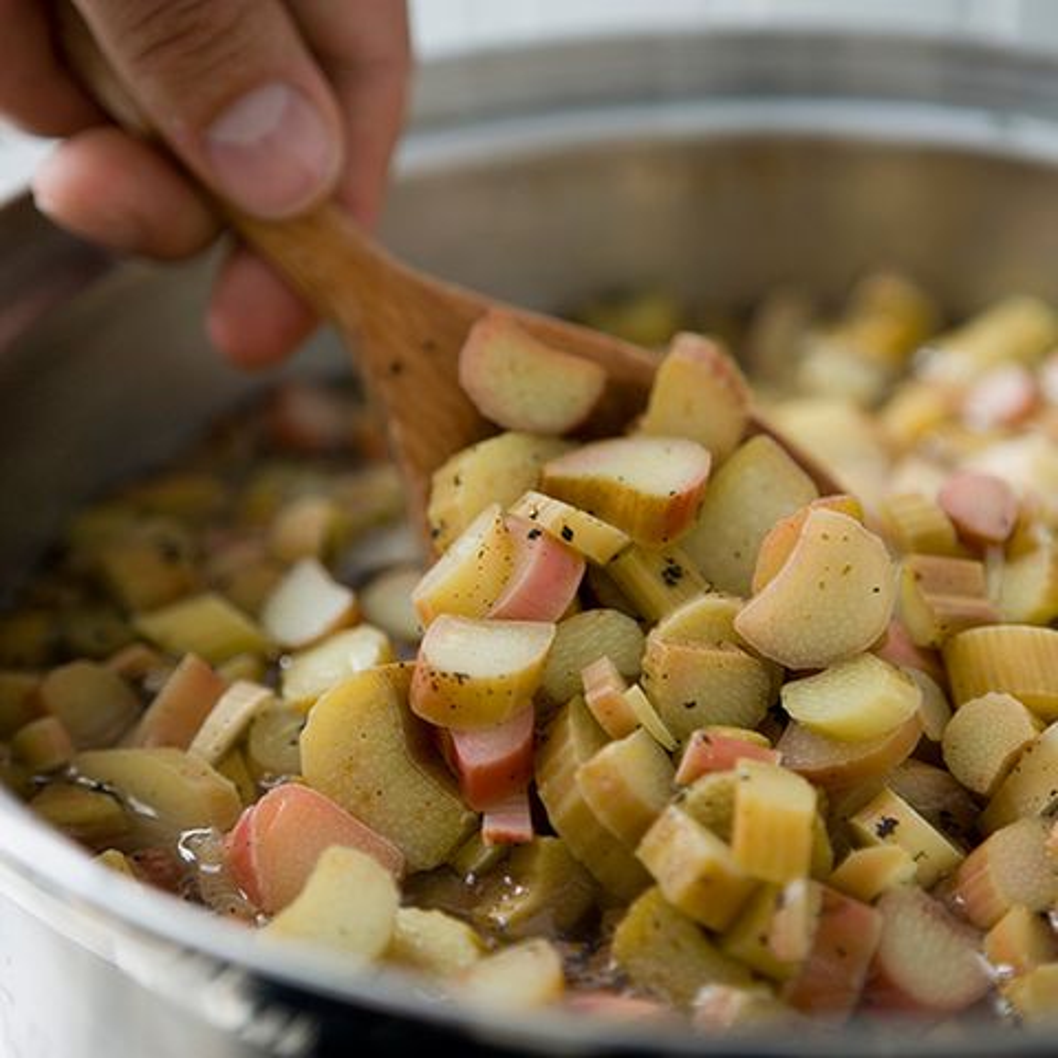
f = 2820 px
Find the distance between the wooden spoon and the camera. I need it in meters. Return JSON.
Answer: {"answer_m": 0.439}
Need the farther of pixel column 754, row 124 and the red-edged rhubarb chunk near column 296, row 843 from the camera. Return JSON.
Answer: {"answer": "pixel column 754, row 124"}
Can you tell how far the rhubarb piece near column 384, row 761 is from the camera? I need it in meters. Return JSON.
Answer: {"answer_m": 0.374}
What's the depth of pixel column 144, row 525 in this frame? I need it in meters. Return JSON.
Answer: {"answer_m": 0.483}
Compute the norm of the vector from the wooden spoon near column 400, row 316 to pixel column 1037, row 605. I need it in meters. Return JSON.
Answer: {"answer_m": 0.108}
